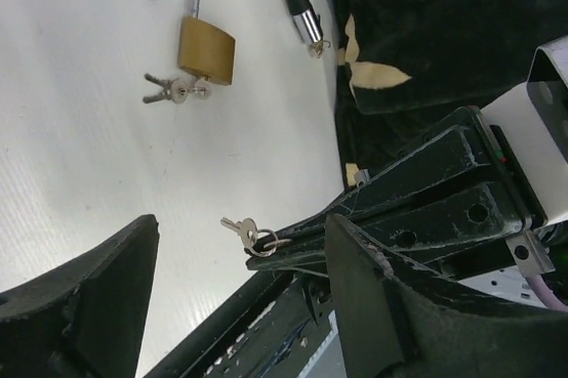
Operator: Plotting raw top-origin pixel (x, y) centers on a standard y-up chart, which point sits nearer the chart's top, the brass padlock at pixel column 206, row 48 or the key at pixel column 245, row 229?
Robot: The key
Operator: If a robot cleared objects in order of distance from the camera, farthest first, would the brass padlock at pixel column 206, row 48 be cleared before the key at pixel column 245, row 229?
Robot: Yes
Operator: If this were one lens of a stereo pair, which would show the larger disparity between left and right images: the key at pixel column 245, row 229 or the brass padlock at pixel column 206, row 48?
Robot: The key
